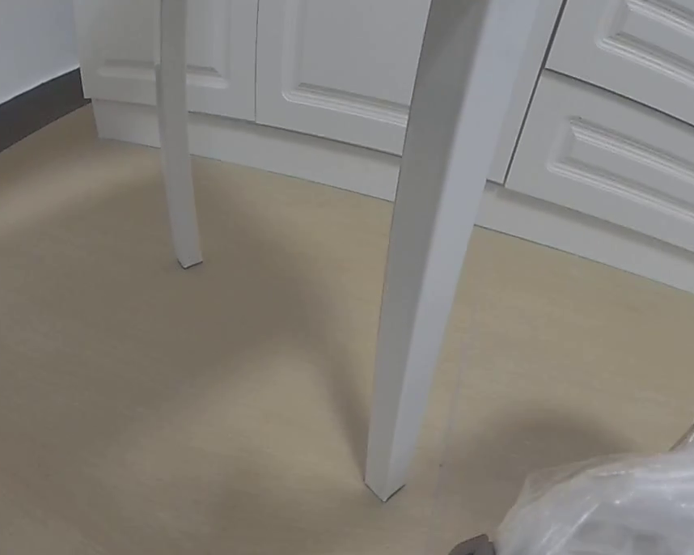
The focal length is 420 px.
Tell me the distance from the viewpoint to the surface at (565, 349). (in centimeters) approx. 45.3 cm
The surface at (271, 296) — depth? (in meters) approx. 0.507 m
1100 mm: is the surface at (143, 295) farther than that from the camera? no
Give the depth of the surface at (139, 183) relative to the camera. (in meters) approx. 0.705 m
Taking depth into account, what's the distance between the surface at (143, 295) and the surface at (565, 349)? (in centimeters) approx. 50.9 cm
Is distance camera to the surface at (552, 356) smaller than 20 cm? no
